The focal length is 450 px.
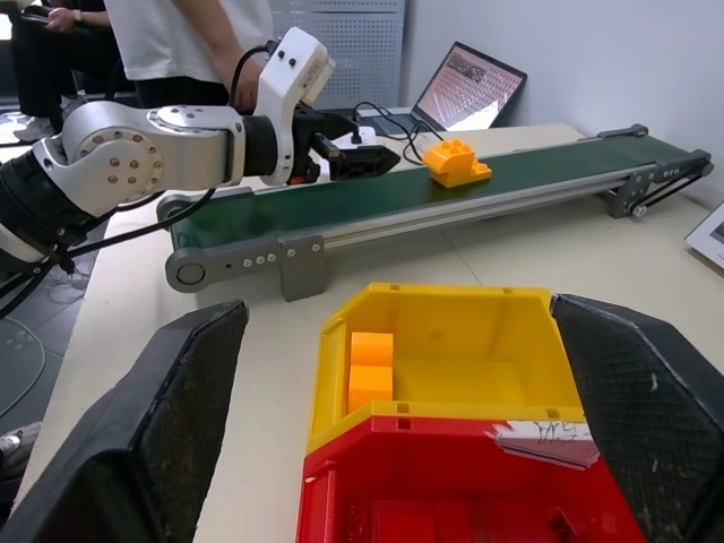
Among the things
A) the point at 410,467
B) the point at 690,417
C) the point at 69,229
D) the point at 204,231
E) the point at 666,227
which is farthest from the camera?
the point at 666,227

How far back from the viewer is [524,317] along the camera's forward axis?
0.35m

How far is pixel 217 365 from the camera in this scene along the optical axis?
0.272 ft

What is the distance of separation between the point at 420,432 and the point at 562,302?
148mm

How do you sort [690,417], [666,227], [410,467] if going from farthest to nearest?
[666,227] > [410,467] > [690,417]

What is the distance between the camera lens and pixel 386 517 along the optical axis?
25.7 centimetres

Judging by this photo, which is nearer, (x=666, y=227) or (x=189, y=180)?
(x=189, y=180)

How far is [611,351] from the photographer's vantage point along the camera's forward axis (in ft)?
0.26

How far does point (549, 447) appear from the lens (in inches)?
9.03

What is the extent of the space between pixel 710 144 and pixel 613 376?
76.6 centimetres

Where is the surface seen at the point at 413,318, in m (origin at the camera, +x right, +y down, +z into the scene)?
(0.047, 0.039, 0.352)

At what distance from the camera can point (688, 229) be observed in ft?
1.94

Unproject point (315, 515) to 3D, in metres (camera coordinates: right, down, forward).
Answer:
(-0.020, 0.127, 0.227)

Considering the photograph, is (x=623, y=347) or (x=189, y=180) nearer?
(x=623, y=347)

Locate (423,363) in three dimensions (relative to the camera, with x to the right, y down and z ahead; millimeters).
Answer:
(58, 79, 371)

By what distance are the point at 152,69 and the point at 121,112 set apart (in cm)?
76.0

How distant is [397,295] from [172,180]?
0.617ft

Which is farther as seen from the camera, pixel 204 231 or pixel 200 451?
pixel 204 231

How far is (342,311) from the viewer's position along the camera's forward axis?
1.141 feet

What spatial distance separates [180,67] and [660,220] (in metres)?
0.93

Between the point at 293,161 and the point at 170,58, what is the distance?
0.73 meters

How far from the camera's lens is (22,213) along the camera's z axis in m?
0.29

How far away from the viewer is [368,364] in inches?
12.51
